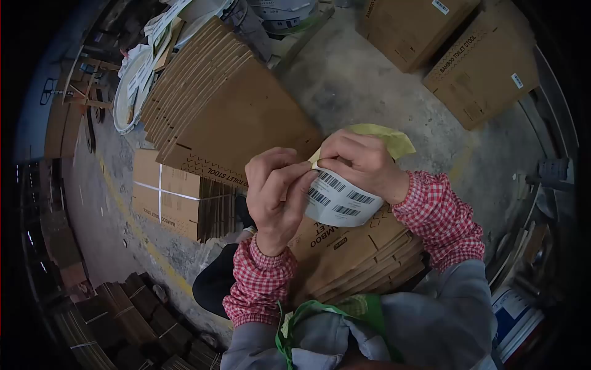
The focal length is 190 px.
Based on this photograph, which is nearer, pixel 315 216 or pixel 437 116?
pixel 315 216

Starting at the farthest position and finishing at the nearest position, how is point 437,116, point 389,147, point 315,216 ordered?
point 437,116
point 389,147
point 315,216

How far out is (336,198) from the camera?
24.3 cm

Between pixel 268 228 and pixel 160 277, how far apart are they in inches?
56.97

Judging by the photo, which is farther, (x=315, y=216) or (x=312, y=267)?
(x=312, y=267)

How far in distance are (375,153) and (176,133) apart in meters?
0.404

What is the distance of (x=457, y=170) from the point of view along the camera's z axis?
0.637 metres

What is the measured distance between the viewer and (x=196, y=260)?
923 millimetres

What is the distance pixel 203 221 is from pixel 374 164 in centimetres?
66.6

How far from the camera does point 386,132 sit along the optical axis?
0.324 m

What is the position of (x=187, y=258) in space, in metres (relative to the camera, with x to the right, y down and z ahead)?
(-0.680, 0.405, 0.934)

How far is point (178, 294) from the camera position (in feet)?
3.318

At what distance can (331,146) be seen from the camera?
0.205 meters

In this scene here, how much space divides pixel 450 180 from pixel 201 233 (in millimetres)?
1079

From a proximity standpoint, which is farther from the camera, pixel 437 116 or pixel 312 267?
pixel 437 116

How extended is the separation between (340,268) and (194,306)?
1.248m

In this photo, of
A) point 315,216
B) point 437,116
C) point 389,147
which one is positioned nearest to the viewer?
point 315,216

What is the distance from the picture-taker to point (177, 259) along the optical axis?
960 millimetres

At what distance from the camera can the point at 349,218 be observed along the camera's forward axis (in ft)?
0.919

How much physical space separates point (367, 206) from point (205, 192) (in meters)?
0.591

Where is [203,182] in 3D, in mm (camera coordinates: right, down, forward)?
(-348, -30, 614)

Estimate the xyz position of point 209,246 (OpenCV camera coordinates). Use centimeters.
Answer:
(-48.9, 29.8, 89.2)

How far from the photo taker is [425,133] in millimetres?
657
